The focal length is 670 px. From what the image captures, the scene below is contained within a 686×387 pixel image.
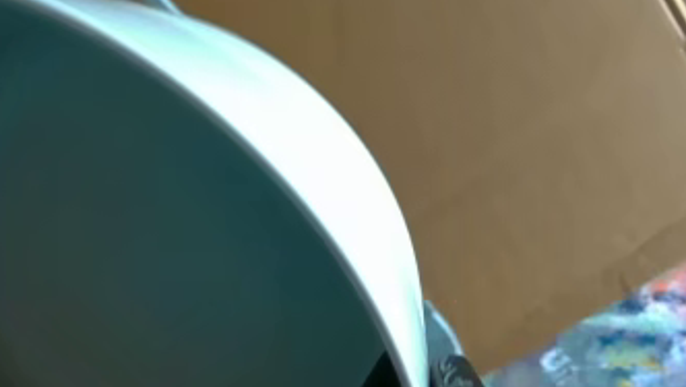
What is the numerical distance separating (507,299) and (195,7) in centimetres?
45.3

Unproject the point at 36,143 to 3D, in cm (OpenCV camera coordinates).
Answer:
(-5.7, -1.0, 13.3)

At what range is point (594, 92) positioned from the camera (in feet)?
2.128

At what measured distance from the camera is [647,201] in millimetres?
686

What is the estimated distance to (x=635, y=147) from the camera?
0.666m

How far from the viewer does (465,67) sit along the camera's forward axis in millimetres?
655

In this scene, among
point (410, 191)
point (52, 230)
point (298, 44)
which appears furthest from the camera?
point (410, 191)

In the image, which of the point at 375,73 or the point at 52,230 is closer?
the point at 52,230

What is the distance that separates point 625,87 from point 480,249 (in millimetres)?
230

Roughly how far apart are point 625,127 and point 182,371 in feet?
2.012

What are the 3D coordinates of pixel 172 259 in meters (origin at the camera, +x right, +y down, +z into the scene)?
(-0.033, 0.013, 0.141)

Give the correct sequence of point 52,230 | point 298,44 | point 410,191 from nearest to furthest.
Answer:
point 52,230 → point 298,44 → point 410,191

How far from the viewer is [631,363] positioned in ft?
2.527

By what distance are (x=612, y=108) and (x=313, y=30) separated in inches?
12.29

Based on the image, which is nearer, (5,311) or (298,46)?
(5,311)

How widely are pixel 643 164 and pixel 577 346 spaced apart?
233mm

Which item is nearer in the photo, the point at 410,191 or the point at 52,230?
the point at 52,230

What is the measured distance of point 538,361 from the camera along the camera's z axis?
0.782 meters

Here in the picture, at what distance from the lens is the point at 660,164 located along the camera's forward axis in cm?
66.9

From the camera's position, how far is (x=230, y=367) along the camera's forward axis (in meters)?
0.145

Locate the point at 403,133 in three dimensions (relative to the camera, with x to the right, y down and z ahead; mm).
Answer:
(64, -62, 689)

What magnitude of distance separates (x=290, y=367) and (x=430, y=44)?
0.551 m

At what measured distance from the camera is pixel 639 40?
2.048ft
